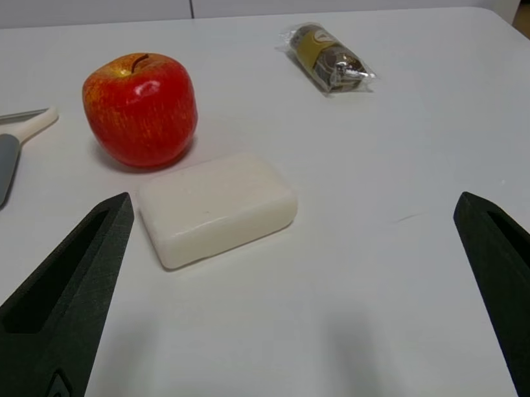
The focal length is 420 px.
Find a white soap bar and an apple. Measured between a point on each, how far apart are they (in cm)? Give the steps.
White soap bar: pixel (217, 209), depth: about 25.8 cm
Apple: pixel (140, 109), depth: about 28.7 cm
Gap across the image: about 8.8 cm
Depth gap = 28.7 - 25.8 = 2.9 cm
Straight-line distance = sqrt(gap across the image^2 + depth gap^2) = sqrt(8.8^2 + 2.9^2) = 9.3 cm
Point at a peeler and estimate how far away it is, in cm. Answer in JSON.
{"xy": [0, 163], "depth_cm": 32.7}
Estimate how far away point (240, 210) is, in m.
0.26
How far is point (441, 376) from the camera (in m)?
0.20
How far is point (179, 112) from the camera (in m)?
0.30
